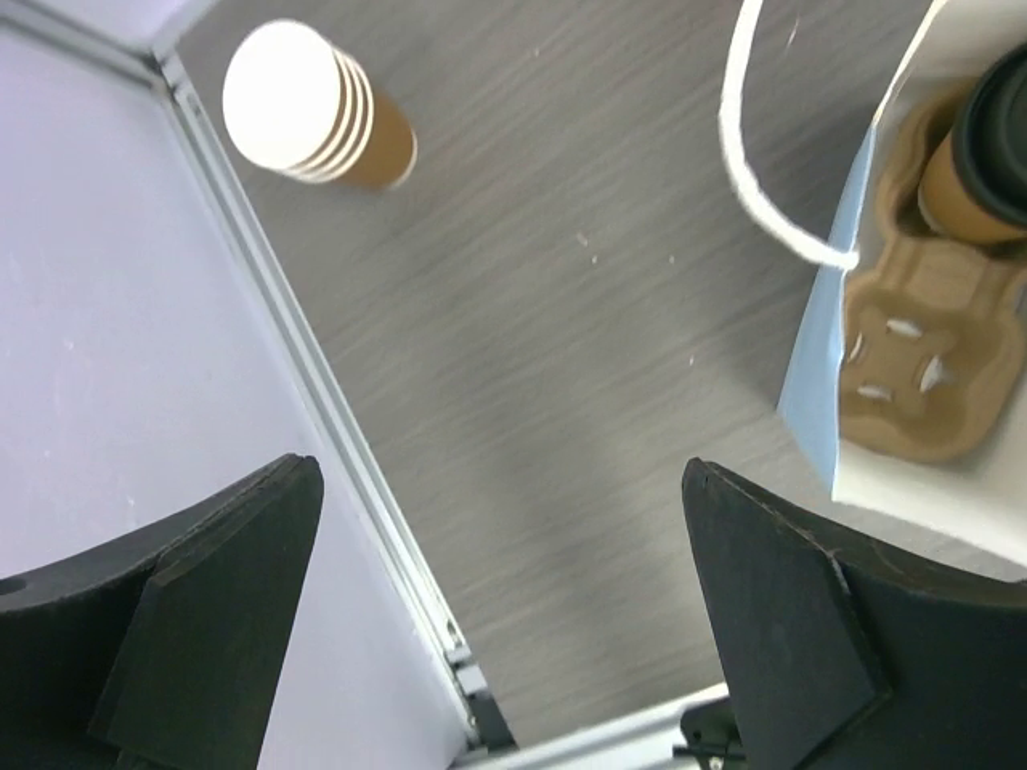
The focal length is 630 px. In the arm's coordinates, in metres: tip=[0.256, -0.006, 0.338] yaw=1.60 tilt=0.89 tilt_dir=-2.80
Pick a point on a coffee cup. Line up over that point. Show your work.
Coffee cup: at (971, 193)
Where the gripper would land: (665, 393)
Offset right in the image ≈ 0.151 m
Offset up in the image ≈ 0.101 m
Image right, in the arm's axes = (cos(yaw), sin(yaw)) = (cos(1.60), sin(1.60)) = (-0.029, 1.000)
Image up, in the arm's axes = (-sin(yaw), cos(yaw)) = (-1.000, -0.029)
Move = offset right × image right + offset up × image up = 0.151 × (-0.029, 1.000) + 0.101 × (-1.000, -0.029) = (-0.105, 0.148) m
Goal = tip + move = (0.256, -0.006) + (-0.105, 0.148) = (0.151, 0.142) m
Distance to move = √((-0.105)² + 0.148²) = 0.181 m
Lined up already (within 0.02 m)? 0.181 ≥ 0.02, so no
